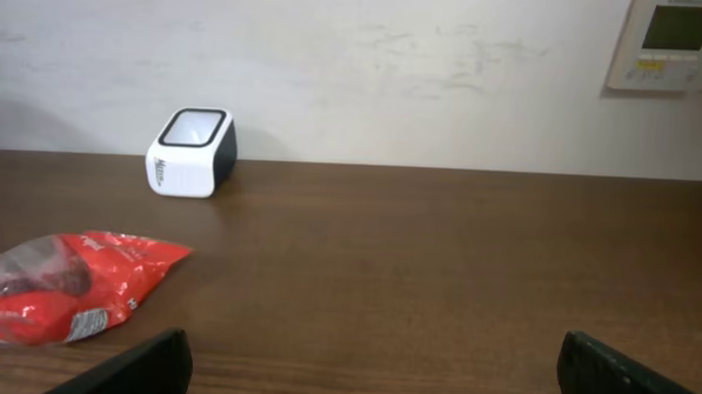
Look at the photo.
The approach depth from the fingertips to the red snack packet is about 17.2 cm.
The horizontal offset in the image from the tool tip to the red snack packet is 23.2 cm to the left.
